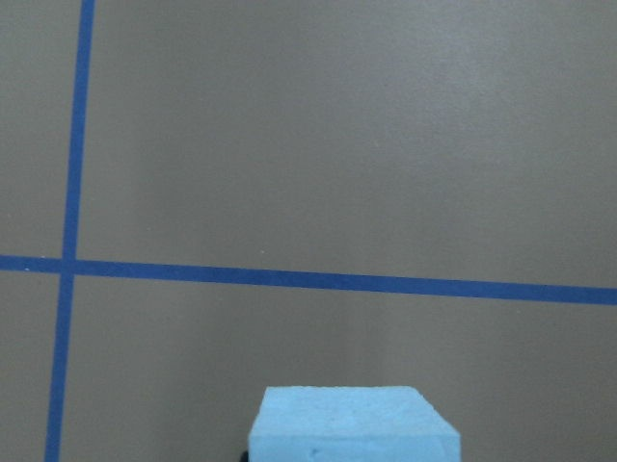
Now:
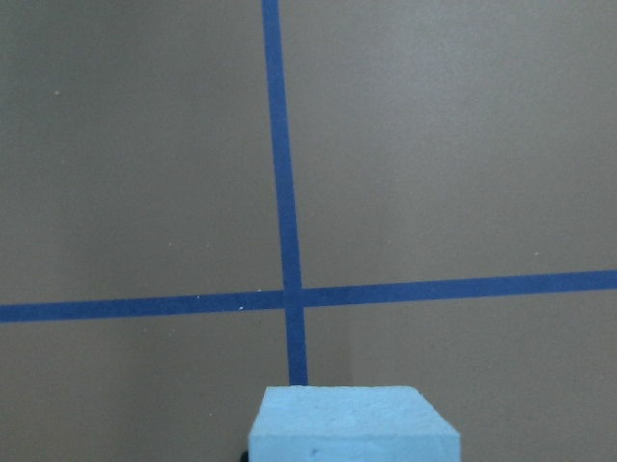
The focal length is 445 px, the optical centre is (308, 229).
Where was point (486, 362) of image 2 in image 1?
[208, 336]
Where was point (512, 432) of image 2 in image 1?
[219, 394]
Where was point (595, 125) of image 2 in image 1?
[334, 149]
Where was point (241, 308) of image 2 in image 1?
[27, 269]
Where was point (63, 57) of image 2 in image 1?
out of view
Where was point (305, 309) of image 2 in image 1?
[75, 276]
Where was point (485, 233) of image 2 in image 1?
[227, 231]
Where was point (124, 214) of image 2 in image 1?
out of view
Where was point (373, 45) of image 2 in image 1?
[164, 61]
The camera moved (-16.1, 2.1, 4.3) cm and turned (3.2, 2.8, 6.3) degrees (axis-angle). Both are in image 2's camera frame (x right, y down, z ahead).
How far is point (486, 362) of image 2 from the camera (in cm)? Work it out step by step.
Same point in image 1: (208, 336)
Lens distortion: small
With the camera's turn undone = (208, 336) rotated by (-3.2, -2.8, -6.3) degrees = (197, 376)
Parallax in x = 197 − 486 = -289 px
Pixels from centre = 197 − 308 = -111 px
Depth = (focal length × move right − pixels from centre × move ahead) / parallax = (445 × (-16.1) − (-111) × 4.3) / (-289) = (-7164.5 − (-477.3)) / (-289) = -6687.2 / (-289) = 23.1 cm
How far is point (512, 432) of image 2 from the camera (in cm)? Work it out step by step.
Same point in image 1: (219, 394)
Lens distortion: small
With the camera's turn undone = (219, 394) rotated by (-3.2, -2.8, -6.3) degrees = (215, 435)
Parallax in x = 215 − 512 = -297 px
Pixels from centre = 215 − 308 = -93 px
Depth = (focal length × move right − pixels from centre × move ahead) / parallax = (445 × (-16.1) − (-93) × 4.3) / (-297) = (-7164.5 − (-399.9)) / (-297) = -6764.6 / (-297) = 22.8 cm
